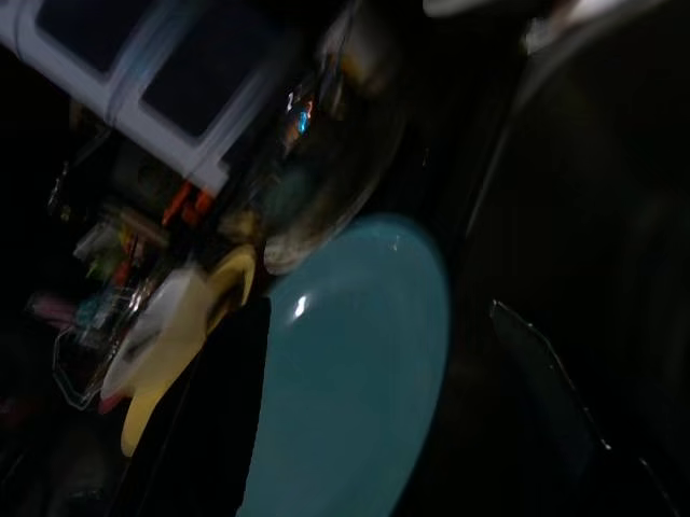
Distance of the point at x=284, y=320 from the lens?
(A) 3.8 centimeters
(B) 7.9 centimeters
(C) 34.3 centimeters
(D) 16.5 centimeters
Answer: (C)
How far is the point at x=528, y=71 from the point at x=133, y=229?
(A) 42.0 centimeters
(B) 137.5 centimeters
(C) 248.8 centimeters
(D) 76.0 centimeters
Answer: (D)
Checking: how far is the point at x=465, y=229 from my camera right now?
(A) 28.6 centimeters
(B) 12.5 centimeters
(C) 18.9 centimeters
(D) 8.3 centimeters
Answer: (A)
